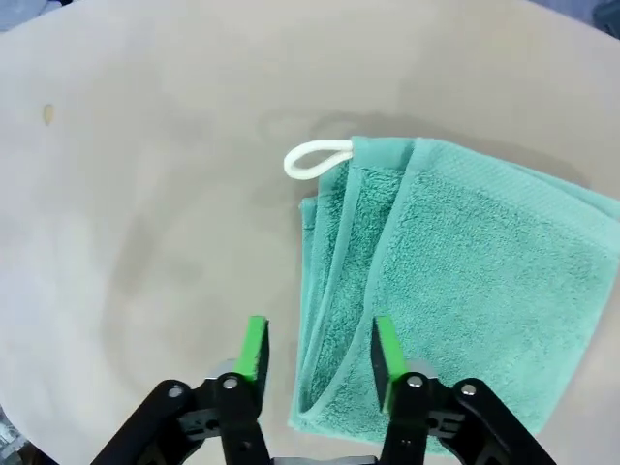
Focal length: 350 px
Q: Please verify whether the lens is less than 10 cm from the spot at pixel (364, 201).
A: No.
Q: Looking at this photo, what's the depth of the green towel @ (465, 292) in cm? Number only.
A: 17.2
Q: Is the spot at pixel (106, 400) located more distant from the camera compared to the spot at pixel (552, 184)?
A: Yes.
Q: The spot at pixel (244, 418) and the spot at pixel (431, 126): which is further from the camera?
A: spot at pixel (431, 126)
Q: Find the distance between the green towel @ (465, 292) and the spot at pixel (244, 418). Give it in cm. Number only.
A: 13.3
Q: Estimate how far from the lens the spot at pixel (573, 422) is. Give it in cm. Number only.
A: 19.1
